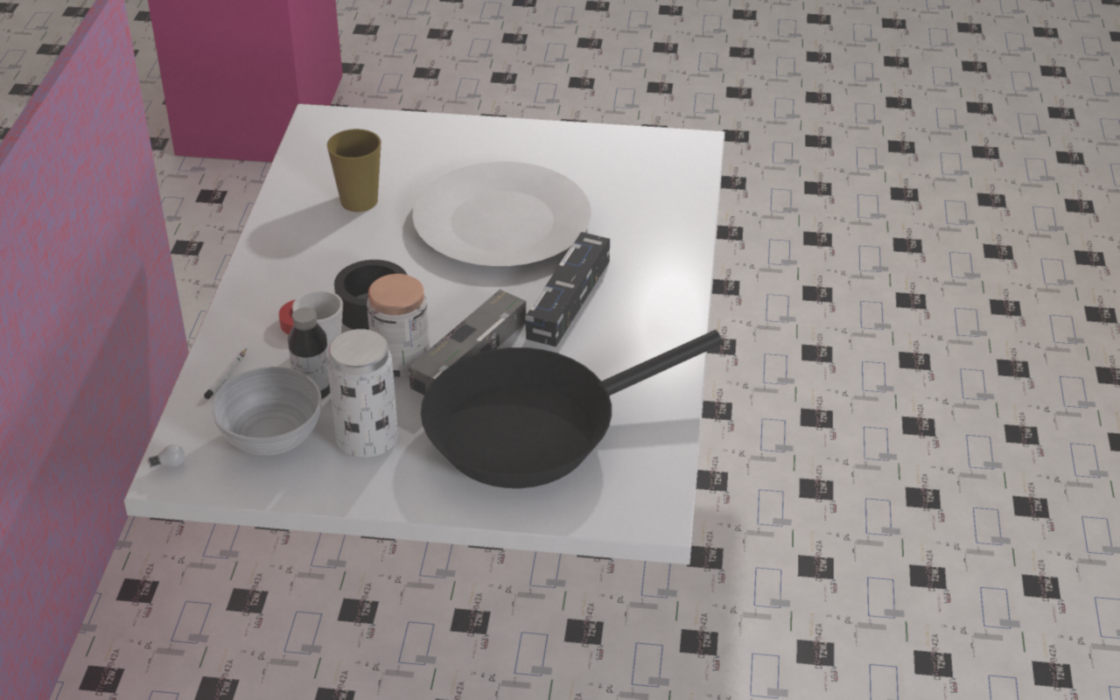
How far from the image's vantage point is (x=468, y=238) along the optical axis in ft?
8.142

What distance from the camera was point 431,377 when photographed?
219.6 cm

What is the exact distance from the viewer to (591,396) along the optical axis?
7.176ft

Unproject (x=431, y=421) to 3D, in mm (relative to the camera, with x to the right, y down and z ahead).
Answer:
(-161, 90, 2148)

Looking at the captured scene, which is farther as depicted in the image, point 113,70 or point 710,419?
point 710,419

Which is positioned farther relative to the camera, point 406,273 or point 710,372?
point 710,372

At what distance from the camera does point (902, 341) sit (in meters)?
3.254

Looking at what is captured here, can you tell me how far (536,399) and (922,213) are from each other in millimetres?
1608

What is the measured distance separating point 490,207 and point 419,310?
38.6 centimetres

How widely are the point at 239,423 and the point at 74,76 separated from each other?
678 mm

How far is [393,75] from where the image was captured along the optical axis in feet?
13.088

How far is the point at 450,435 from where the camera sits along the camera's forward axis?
7.097 feet

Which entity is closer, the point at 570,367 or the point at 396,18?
the point at 570,367

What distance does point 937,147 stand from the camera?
3.761 meters

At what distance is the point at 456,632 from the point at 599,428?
69.8 centimetres

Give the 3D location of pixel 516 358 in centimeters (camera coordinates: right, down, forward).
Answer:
(-5.7, 1.1, 223.2)

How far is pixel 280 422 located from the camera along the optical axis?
218.2cm
